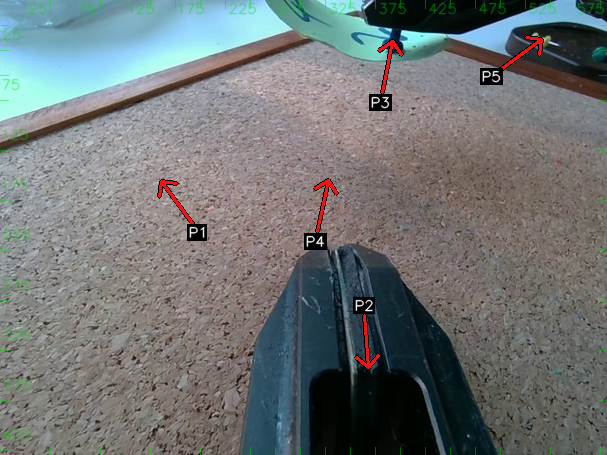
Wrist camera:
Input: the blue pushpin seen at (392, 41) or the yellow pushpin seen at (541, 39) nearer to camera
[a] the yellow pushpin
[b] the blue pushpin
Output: [b] the blue pushpin
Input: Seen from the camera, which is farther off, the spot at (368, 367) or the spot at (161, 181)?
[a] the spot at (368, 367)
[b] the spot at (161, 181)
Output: [b] the spot at (161, 181)
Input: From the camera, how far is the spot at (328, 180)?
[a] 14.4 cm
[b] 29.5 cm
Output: [a] 14.4 cm
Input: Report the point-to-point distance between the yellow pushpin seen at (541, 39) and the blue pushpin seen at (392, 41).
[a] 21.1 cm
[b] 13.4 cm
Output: [a] 21.1 cm
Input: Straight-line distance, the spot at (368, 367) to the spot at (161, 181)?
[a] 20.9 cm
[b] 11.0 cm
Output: [b] 11.0 cm
